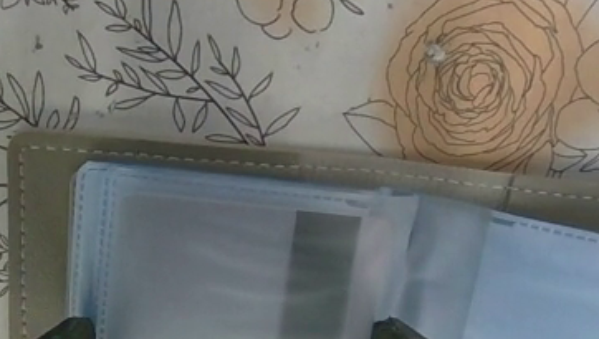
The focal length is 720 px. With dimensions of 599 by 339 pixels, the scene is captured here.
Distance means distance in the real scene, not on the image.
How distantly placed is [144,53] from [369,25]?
4.4 cm

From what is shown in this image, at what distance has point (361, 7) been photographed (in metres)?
0.144

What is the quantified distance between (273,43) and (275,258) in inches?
1.69

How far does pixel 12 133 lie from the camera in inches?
5.45

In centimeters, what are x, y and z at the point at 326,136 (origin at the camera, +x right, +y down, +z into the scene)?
(0.5, -0.6, 14.9)

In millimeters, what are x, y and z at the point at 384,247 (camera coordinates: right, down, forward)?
(18, 17, 152)

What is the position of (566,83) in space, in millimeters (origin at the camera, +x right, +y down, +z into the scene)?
(54, -17, 155)

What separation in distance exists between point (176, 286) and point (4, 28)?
0.198 feet

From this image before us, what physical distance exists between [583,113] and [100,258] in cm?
10.5

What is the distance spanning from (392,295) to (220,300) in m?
0.038

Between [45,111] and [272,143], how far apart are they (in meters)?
0.045

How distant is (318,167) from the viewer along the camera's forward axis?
0.151 m

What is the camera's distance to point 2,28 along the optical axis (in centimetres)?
13.4

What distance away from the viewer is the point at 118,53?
138mm

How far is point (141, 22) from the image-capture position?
0.138 meters

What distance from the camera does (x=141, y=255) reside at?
5.64 inches

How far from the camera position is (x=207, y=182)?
14.4 centimetres

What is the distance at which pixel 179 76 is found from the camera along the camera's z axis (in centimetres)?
14.1
